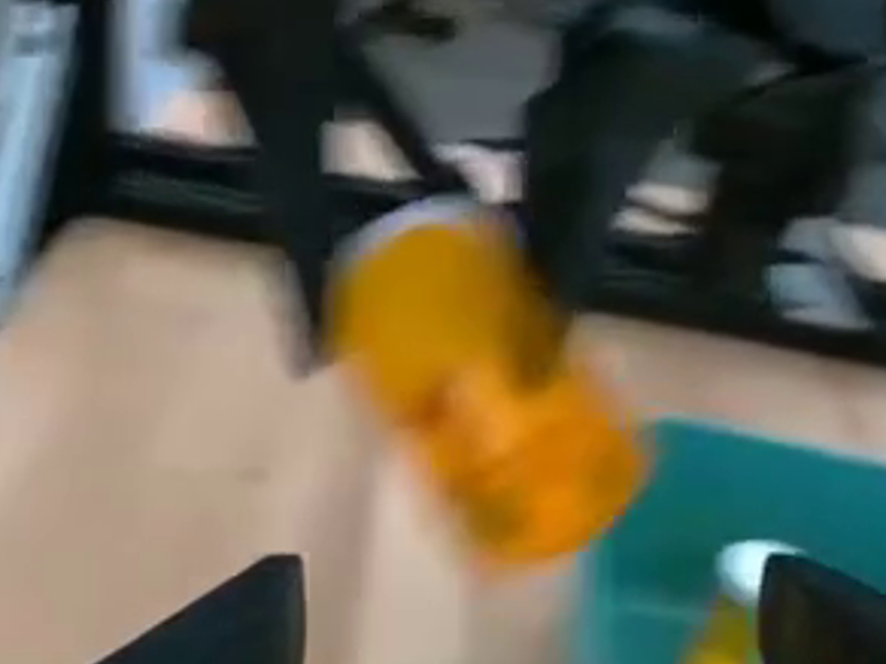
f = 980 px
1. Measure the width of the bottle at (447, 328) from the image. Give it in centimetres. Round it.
4
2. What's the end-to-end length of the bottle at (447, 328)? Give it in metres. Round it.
0.07
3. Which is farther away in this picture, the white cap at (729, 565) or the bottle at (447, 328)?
white cap
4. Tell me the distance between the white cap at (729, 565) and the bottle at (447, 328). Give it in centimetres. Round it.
17
